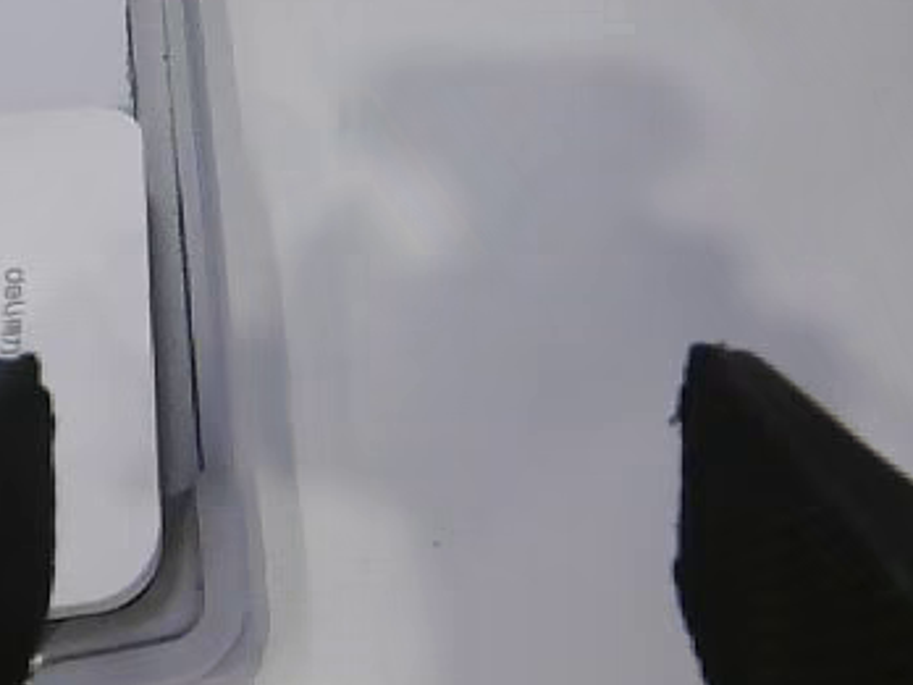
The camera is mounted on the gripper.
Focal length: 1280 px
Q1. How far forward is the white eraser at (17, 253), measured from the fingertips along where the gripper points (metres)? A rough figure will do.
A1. ~0.18m

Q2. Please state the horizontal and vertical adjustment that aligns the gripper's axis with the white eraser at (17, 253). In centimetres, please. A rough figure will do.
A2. Left by 8cm, down by 7cm

